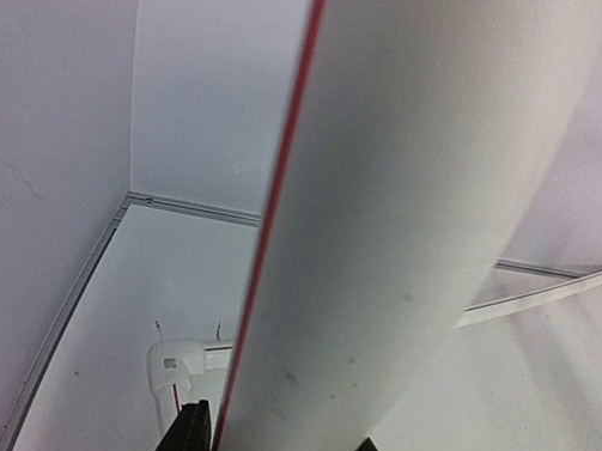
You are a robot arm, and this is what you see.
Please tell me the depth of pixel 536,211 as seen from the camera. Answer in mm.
The camera is 616 mm from pixel 536,211.
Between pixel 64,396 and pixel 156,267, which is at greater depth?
I'd go with pixel 156,267.
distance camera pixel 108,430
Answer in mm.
I'd estimate 287 mm.
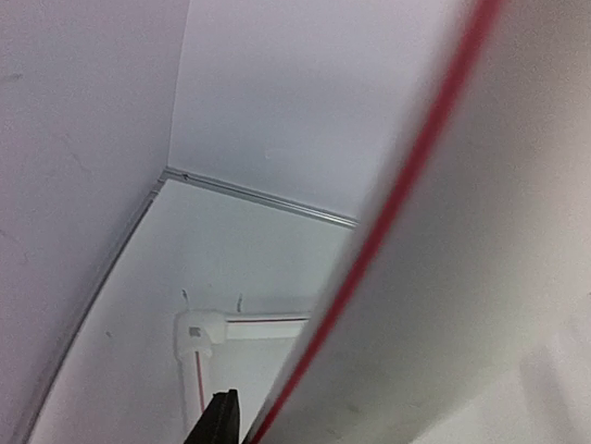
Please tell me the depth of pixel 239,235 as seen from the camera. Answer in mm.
The camera is 493 mm from pixel 239,235.
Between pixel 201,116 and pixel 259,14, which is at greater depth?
I'd go with pixel 201,116.
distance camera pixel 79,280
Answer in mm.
I'd estimate 346 mm.
